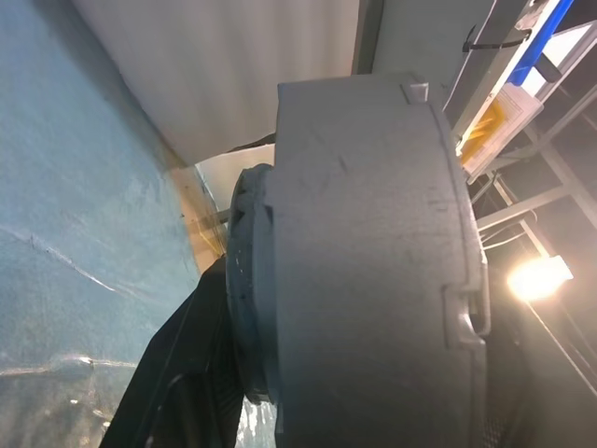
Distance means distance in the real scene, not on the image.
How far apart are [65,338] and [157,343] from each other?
16.9 cm

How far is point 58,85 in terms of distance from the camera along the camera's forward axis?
13.93 inches

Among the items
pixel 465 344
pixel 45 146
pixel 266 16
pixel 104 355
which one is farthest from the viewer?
pixel 266 16

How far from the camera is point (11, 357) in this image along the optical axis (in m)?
0.153

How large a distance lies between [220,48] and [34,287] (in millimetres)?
555

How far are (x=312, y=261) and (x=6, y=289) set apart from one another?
17.8cm

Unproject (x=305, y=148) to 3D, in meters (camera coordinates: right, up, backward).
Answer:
(0.001, 0.015, -0.070)

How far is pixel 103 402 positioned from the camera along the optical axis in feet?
0.660

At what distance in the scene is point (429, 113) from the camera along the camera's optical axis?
0.073m

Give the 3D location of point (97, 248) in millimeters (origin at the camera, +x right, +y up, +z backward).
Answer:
(-158, -15, -282)

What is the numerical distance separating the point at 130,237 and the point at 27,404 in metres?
0.234

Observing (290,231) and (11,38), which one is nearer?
(290,231)

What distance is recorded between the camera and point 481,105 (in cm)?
51.0

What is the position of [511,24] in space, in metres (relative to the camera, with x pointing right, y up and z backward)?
(0.215, 0.210, -0.366)

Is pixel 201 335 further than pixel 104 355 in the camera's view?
No

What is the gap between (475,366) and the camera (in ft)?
0.193

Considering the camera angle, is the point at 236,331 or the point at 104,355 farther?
the point at 104,355

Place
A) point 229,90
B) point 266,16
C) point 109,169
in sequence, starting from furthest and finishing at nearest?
point 229,90 > point 266,16 > point 109,169

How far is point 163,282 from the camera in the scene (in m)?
0.414

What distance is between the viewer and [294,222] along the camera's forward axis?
0.063m

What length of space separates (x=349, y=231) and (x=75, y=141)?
1.176ft

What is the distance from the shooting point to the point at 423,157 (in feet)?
0.222
